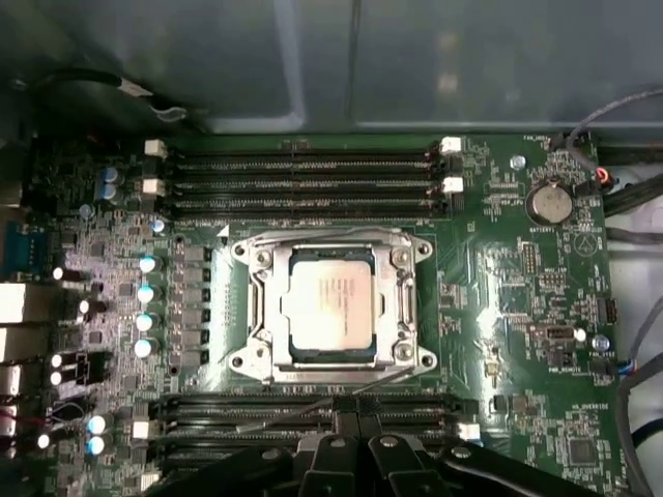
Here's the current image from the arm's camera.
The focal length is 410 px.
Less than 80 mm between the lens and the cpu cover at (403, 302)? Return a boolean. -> False
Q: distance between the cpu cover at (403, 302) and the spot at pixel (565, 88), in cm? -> 12.1 cm.
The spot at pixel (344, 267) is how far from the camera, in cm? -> 20.1 cm.
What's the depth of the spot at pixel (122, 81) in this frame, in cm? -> 17.4 cm.
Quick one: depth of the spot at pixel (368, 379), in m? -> 0.200 m.
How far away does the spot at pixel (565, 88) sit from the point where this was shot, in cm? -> 18.0 cm.
